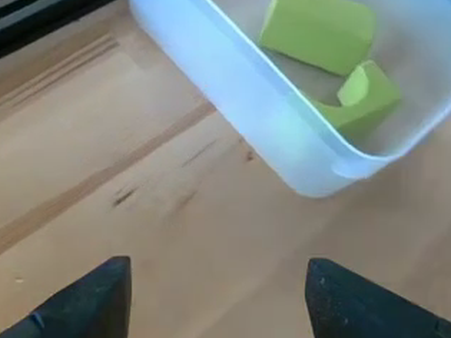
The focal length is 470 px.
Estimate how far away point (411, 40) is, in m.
0.277
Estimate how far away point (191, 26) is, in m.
0.234
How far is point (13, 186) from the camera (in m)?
0.232
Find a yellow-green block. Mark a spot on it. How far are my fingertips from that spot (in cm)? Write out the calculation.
Where the fingertips would meet: pixel (228, 281), depth ≈ 11.0 cm
Yellow-green block: pixel (319, 26), depth ≈ 26.4 cm
Forward = object depth − fingertip depth = 26.4 − 11.0 = 15.4 cm
Right of the fingertips ≈ 6.7 cm
Down from the fingertips ≈ -11.9 cm
Total distance = √(forward² + right² + down²) = √(15.4² + 6.7² + (-11.9)²) = 20.6 cm
